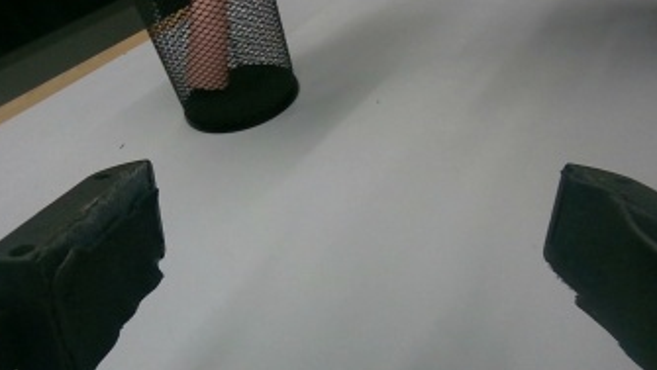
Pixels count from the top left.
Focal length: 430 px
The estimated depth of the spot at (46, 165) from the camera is 28.4 cm.
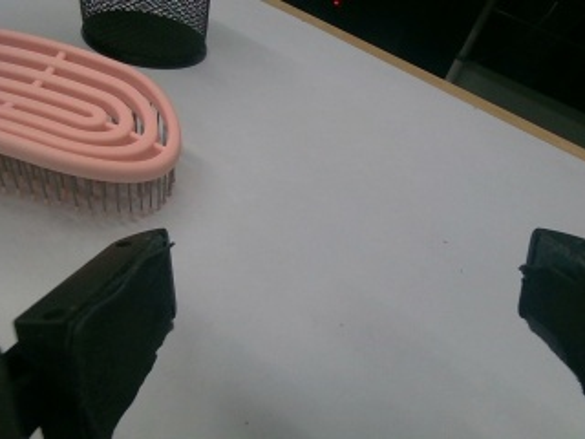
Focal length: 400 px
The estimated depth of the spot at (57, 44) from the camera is 17.9 cm.
